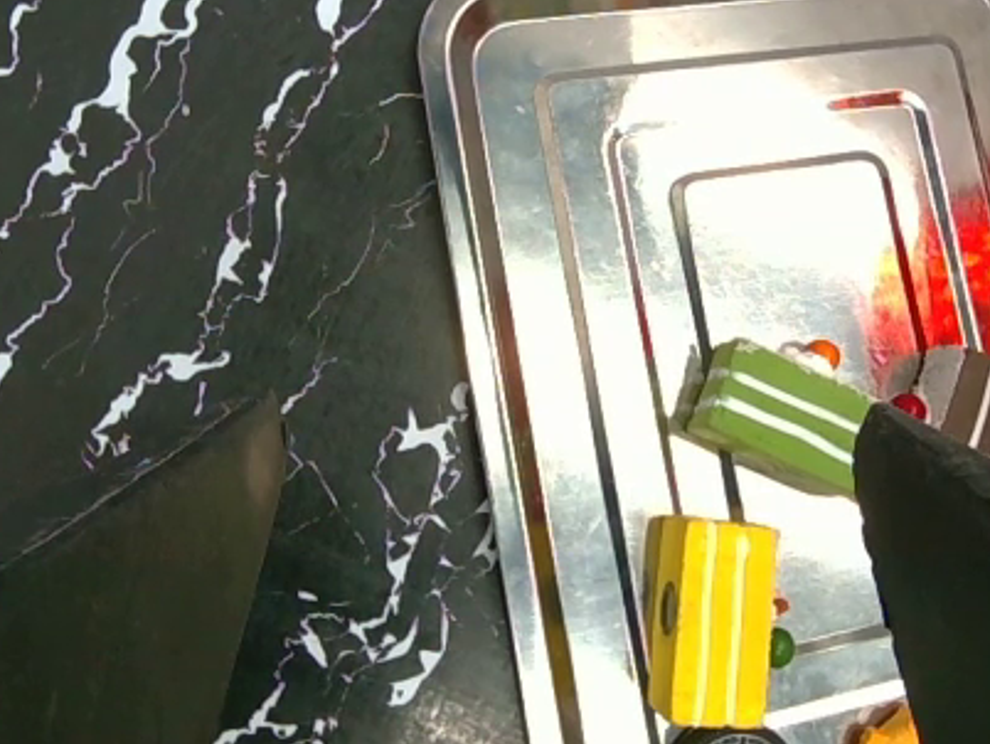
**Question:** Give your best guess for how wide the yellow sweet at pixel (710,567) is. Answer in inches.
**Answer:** 1.7 in

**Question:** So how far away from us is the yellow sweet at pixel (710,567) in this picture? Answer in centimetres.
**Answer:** 31.1 cm

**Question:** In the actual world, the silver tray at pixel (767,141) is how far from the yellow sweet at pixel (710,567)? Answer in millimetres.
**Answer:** 160 mm

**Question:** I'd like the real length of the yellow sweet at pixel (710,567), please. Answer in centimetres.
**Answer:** 6.3 cm

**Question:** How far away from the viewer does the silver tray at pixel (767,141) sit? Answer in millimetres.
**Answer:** 368 mm

